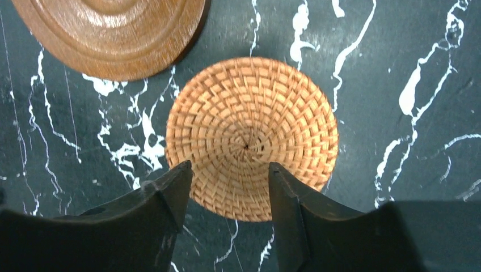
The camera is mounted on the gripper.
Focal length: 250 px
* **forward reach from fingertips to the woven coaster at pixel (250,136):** 1.5 cm
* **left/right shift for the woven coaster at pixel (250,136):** 1.4 cm to the right
